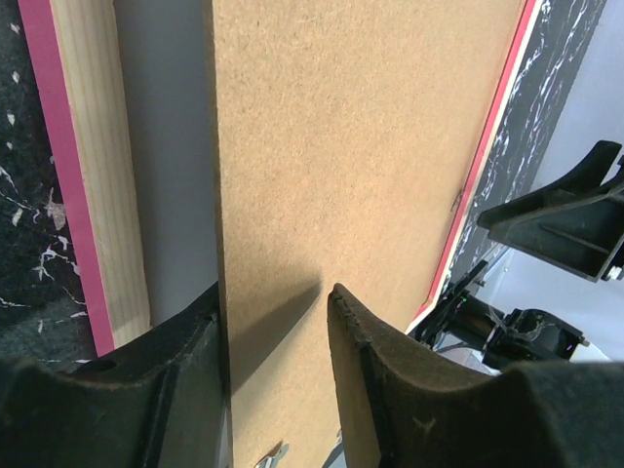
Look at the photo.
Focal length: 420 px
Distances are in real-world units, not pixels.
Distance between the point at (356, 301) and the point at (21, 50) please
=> 10.9 centimetres
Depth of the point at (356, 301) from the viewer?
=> 12.2 centimetres
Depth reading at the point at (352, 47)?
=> 12.0 centimetres
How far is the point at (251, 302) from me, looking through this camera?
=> 11.6 centimetres
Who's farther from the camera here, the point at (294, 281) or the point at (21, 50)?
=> the point at (294, 281)
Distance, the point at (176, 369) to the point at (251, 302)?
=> 4.6 centimetres
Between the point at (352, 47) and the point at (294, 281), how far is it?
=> 7.2 centimetres
